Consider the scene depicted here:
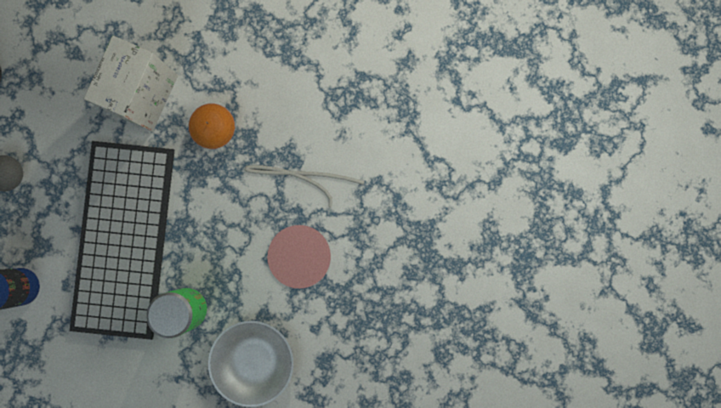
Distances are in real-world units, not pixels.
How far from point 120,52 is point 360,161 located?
0.40 meters

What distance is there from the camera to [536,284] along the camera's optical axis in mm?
1313

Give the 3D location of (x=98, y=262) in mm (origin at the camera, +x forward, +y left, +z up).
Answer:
(1298, 410, -91)

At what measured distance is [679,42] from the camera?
1.33 metres

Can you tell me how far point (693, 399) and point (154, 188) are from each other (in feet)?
2.98

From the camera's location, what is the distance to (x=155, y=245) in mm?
1299

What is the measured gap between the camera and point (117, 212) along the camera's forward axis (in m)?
1.30

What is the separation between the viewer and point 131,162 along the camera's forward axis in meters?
1.30

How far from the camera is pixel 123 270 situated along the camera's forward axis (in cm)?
130.0

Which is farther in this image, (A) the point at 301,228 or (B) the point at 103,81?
(A) the point at 301,228

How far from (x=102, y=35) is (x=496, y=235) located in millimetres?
707

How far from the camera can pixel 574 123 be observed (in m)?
1.32

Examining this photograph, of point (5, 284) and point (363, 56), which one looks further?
point (363, 56)

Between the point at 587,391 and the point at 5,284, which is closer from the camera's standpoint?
the point at 5,284

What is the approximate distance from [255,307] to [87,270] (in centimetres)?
26.7

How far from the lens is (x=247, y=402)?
4.191ft

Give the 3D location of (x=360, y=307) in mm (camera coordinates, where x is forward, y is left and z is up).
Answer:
(1311, -1, -163)
